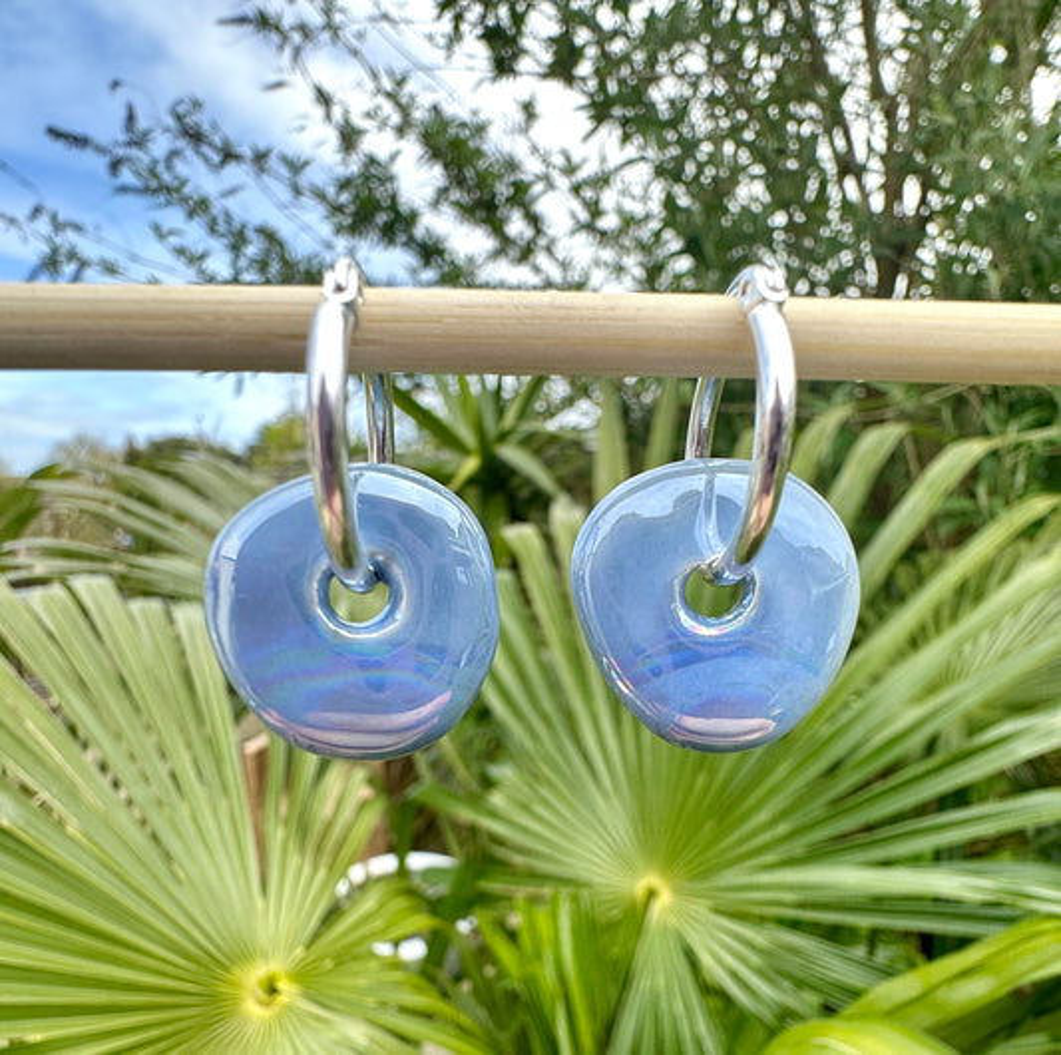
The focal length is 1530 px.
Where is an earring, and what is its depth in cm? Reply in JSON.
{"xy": [361, 556], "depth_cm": 9.8}
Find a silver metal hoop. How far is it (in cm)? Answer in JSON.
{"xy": [335, 421], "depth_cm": 9.5}
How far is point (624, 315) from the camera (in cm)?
10.4
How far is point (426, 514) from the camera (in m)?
0.101
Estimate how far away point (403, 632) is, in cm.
10.1
